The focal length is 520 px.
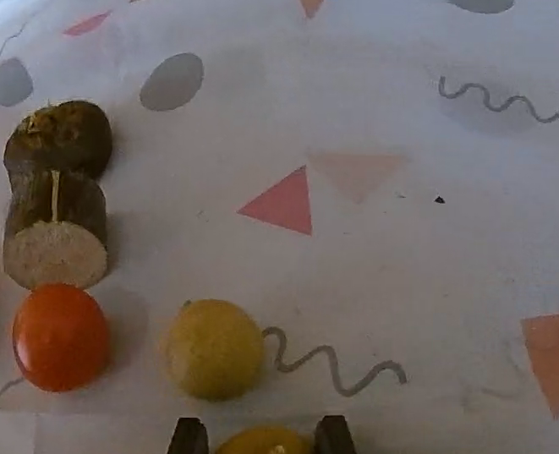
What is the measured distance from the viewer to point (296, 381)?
0.417 ft

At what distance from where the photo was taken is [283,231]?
0.157 meters

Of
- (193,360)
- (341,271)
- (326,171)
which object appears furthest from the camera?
(326,171)

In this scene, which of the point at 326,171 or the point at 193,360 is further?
the point at 326,171

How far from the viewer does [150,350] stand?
0.469ft

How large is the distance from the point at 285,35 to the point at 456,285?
0.432 ft

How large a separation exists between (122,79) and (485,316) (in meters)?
0.182

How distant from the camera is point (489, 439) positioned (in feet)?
0.348

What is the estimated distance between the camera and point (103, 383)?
139 mm

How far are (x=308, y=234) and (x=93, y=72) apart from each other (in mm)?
144

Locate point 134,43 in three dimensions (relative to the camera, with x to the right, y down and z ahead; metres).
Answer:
(-0.066, -0.086, 0.224)

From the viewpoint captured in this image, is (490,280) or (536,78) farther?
(536,78)

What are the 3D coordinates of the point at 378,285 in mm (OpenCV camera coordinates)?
(27, 15, 138)

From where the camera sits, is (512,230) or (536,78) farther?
(536,78)

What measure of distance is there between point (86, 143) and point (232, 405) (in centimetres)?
11.4

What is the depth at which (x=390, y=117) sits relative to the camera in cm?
17.3

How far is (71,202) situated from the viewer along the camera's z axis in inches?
5.88

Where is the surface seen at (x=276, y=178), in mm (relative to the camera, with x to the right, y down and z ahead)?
(-1, -16, 170)

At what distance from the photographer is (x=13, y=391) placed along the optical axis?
14.3cm

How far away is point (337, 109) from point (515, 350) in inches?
4.03

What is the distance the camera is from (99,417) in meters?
0.132

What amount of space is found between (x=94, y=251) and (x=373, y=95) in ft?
0.357

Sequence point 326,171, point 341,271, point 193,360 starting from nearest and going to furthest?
point 193,360 < point 341,271 < point 326,171
